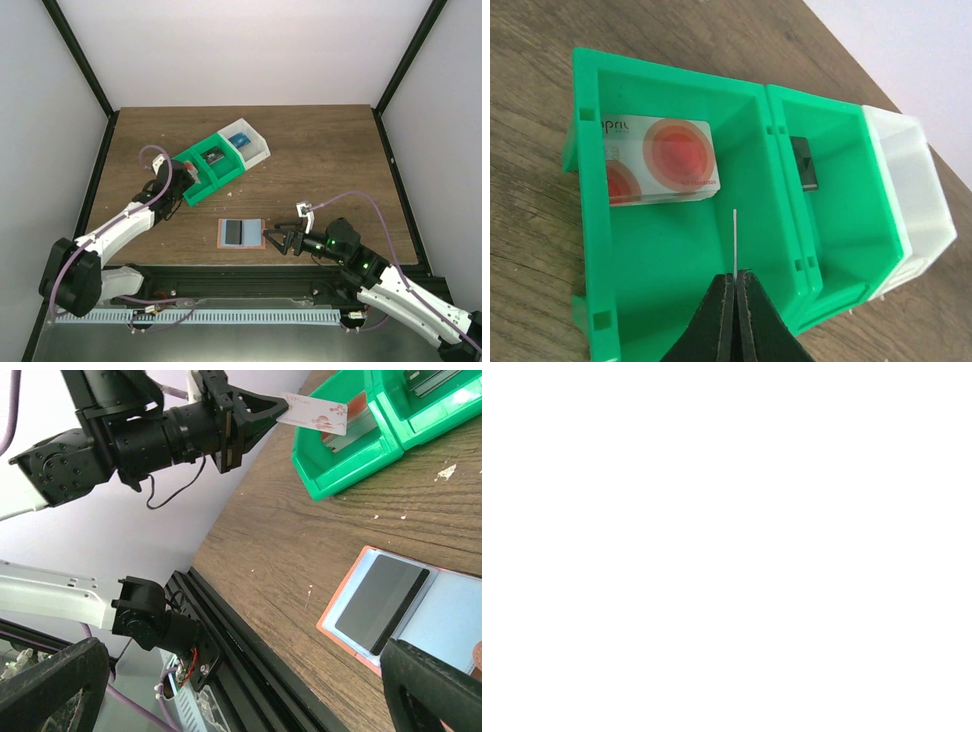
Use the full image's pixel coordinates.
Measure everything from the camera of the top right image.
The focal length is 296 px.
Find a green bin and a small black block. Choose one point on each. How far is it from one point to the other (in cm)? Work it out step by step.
Green bin: at (663, 264), depth ≈ 21.2 cm
Small black block: at (805, 162), depth ≈ 29.7 cm
Gap across the image ≈ 14.6 cm
Depth gap = 29.7 - 21.2 = 8.5 cm
Straight-line distance = √(gap across the image² + depth gap²) = √(14.6² + 8.5²) = 16.9 cm
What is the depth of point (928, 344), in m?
0.373
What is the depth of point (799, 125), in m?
0.272
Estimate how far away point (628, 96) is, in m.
0.173
